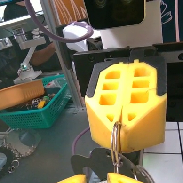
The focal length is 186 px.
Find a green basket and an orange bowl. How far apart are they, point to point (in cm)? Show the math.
Green basket: pixel (36, 110), depth ≈ 66.3 cm
Orange bowl: pixel (13, 94), depth ≈ 67.2 cm
Difference in the image plane ≈ 10.7 cm
Depth difference = 67.2 − 66.3 = 0.9 cm
Distance = √(difference in the image plane² + depth difference²) = √(10.7² + 0.9²) = 10.7 cm
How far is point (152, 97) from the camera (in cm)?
10.9
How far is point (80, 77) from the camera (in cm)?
17.1
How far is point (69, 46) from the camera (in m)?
0.443
